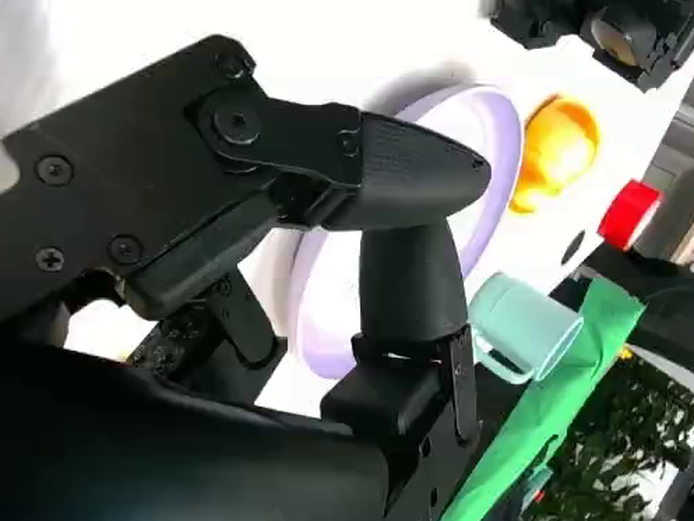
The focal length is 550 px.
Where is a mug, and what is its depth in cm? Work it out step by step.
Pixel: (531, 328)
Edge pixels: (494, 371), (538, 293)
Size in the image = sqrt((538 - 494)^2 + (371 - 293)^2) = 90 px
Actual size ≈ 8.9 cm
Distance = focal length * actual size / size in the image = 550 * 8.9 / 90 = 54.4 cm
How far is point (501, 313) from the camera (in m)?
0.537
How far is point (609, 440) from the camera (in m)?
3.829
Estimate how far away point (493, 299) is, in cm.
54.3
